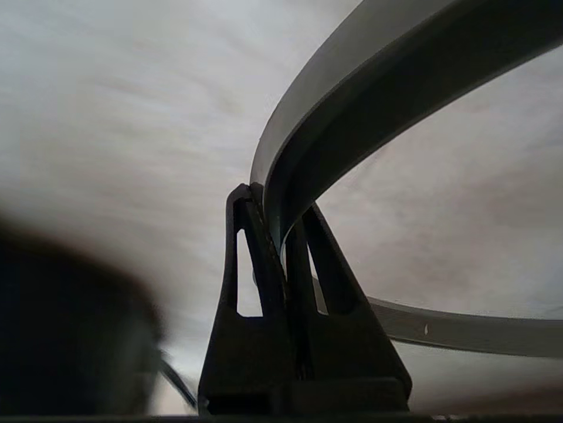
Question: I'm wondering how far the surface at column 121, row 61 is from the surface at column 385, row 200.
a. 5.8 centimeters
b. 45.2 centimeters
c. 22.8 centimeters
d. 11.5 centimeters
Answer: c.

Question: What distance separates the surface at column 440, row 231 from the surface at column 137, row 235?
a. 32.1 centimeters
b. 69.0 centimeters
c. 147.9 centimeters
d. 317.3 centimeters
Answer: a.

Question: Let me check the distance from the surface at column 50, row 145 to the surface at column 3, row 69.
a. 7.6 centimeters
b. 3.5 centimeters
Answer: a.

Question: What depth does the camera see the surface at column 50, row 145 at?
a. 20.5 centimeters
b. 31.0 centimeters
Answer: b.

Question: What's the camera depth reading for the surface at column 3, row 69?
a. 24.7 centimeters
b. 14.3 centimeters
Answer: a.

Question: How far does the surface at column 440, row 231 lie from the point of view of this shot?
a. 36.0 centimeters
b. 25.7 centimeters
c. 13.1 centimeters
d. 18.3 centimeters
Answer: a.

